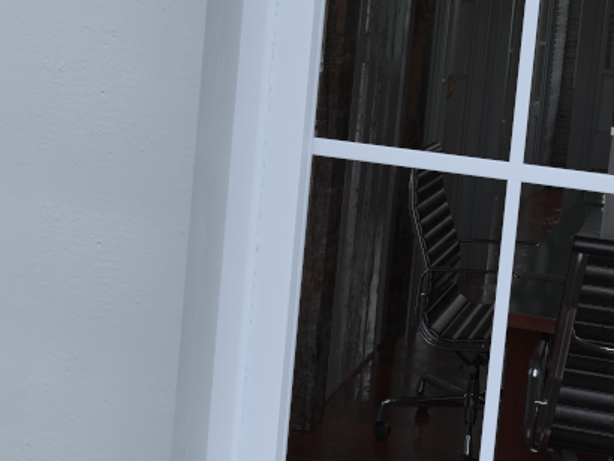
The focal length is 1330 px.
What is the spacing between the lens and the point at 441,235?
4.73 m

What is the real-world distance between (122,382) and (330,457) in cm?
264

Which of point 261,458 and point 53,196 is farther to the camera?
point 53,196

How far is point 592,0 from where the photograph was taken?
702 cm

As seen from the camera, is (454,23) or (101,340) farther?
(454,23)

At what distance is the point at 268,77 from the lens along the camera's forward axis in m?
1.72

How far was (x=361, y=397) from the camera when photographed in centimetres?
520

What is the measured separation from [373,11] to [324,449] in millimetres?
1630

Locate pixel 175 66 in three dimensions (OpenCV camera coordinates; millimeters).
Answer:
(-188, -235, 1894)

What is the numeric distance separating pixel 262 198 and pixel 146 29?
1.10 feet

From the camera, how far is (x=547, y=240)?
4740mm

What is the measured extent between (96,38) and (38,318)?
0.44 m

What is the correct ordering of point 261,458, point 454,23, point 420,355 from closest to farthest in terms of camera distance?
point 261,458 < point 420,355 < point 454,23

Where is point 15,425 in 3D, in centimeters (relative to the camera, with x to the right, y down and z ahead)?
(-44, 29, 207)

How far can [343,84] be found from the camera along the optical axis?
180 inches

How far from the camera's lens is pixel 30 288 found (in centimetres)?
202

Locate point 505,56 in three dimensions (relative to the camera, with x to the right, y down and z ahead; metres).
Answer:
(1.09, -0.95, 7.20)

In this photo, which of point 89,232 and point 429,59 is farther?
point 429,59

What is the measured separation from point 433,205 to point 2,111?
113 inches

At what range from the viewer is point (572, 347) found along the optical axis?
11.3ft

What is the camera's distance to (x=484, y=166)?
1685 mm

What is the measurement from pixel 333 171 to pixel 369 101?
61cm

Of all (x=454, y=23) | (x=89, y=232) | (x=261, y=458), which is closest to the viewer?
(x=261, y=458)
